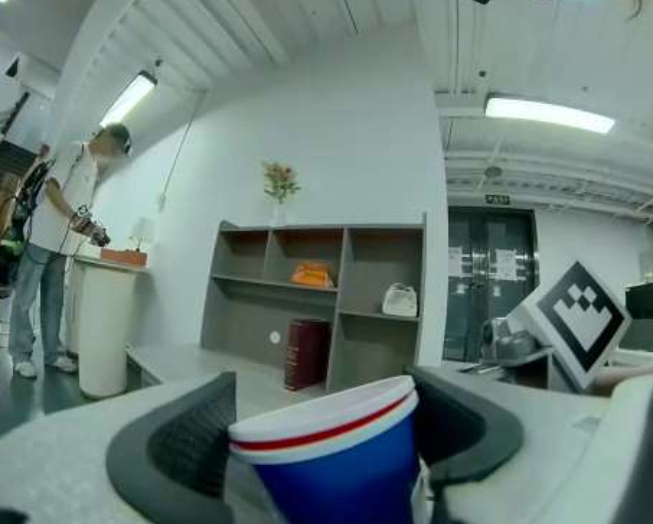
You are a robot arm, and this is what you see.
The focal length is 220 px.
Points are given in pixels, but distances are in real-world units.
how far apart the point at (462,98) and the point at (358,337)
Best guess: 2188 mm.

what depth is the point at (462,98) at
That's 1521 mm.

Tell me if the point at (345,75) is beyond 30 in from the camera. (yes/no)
Yes

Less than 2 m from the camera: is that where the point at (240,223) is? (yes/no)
Yes

